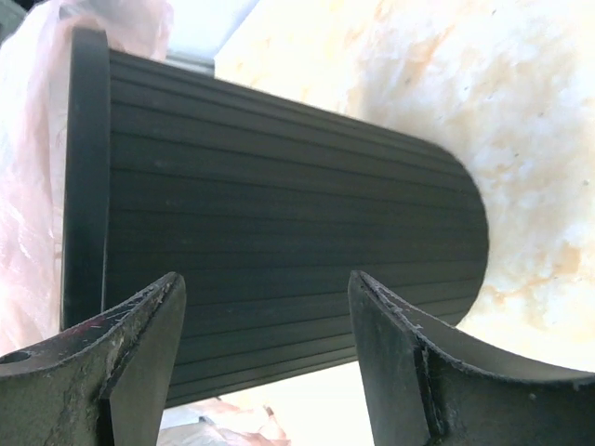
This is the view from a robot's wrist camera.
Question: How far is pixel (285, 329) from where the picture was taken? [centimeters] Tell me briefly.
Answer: Relative to the camera, pixel (285, 329) sits at a depth of 21 centimeters.

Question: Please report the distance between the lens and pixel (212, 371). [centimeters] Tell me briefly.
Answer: Pixel (212, 371) has a depth from the camera of 19 centimeters.

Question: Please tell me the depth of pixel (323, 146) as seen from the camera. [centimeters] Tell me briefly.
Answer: Pixel (323, 146) lies at roughly 23 centimeters from the camera.

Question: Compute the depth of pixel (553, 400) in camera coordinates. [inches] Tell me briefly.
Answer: The camera is separated from pixel (553, 400) by 2 inches.

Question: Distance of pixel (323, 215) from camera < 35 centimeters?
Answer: yes

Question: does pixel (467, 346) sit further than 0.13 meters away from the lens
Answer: no

